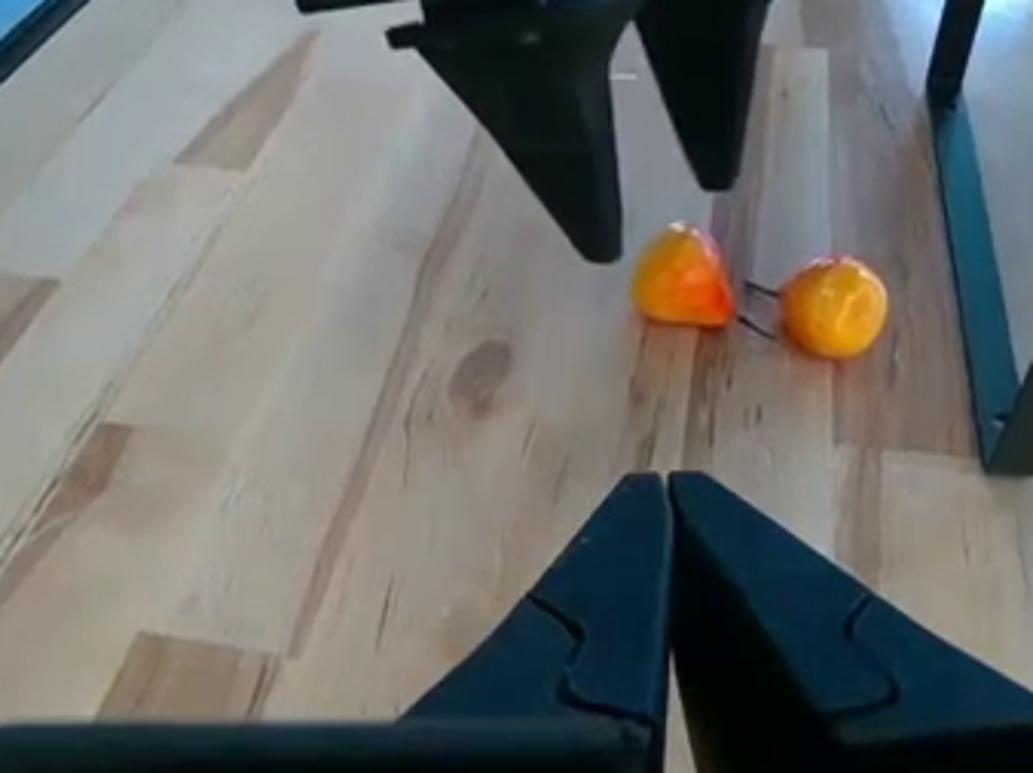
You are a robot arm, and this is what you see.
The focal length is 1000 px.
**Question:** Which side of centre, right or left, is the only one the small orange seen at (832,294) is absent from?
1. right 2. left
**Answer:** 2

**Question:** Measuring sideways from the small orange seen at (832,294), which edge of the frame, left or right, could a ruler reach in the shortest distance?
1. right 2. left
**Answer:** 1

